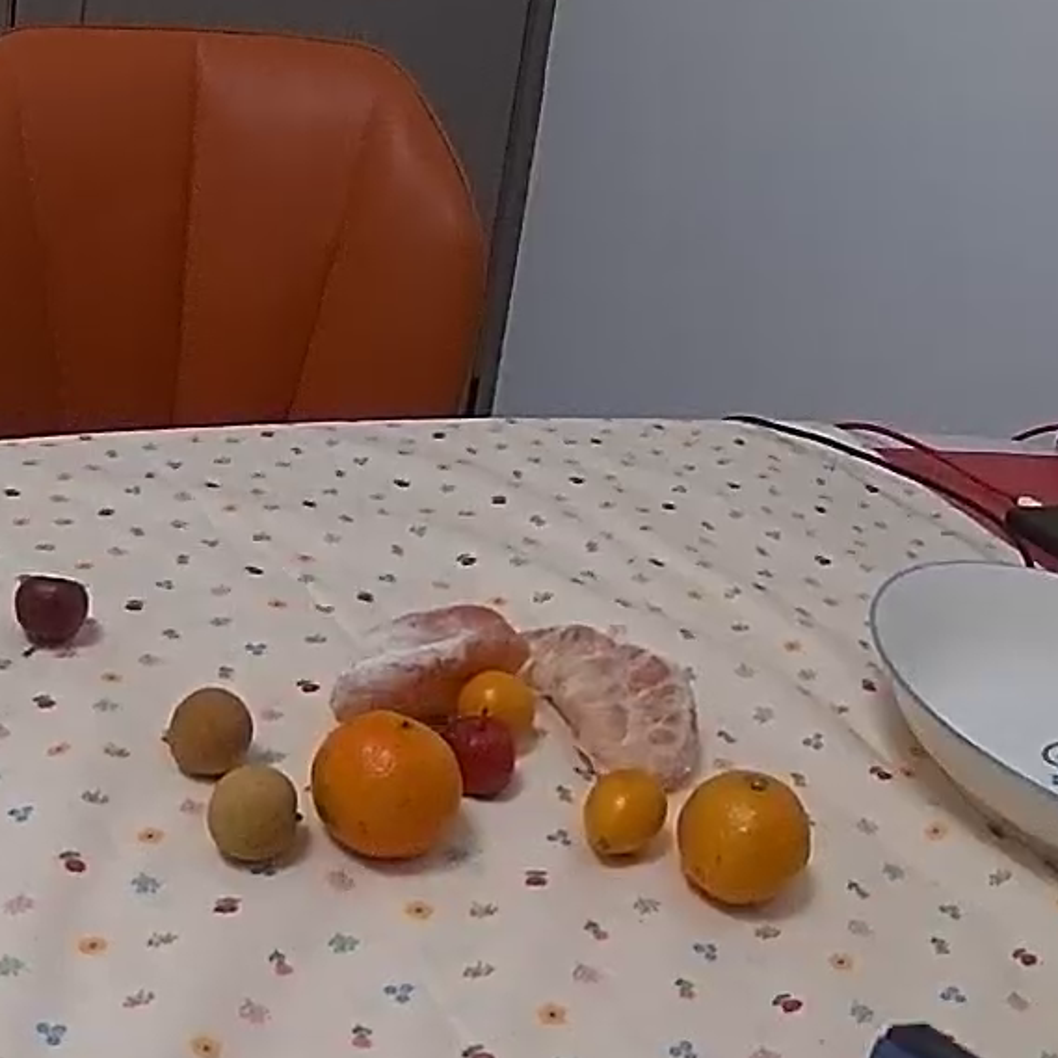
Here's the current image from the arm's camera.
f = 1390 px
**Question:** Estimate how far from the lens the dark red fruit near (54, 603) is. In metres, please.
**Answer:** Approx. 0.465 m.

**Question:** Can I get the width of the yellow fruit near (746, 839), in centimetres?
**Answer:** Approx. 3.9 cm.

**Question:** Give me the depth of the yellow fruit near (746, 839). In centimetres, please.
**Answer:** Approx. 38.2 cm.

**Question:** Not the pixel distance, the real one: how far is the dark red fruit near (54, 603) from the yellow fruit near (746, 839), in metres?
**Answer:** Approx. 0.244 m.

